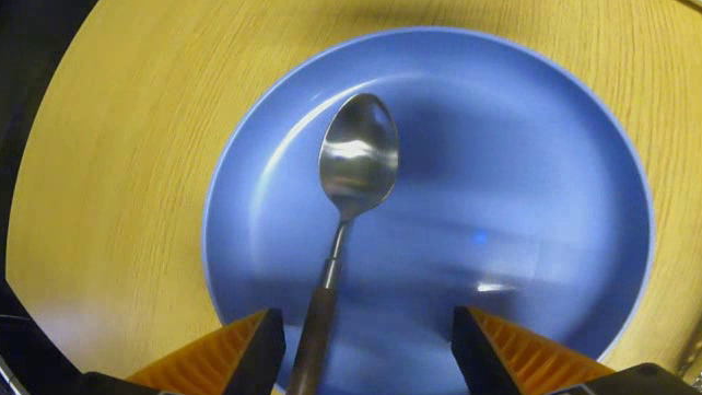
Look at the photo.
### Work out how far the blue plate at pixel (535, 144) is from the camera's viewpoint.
about 14.5 centimetres

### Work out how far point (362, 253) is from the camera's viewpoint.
about 16.1 centimetres

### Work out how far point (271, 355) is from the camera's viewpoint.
about 12.8 centimetres

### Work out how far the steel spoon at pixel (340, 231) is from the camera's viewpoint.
about 16.2 centimetres

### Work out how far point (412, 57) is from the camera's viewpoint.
about 15.9 centimetres

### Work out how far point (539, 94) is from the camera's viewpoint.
about 14.4 centimetres

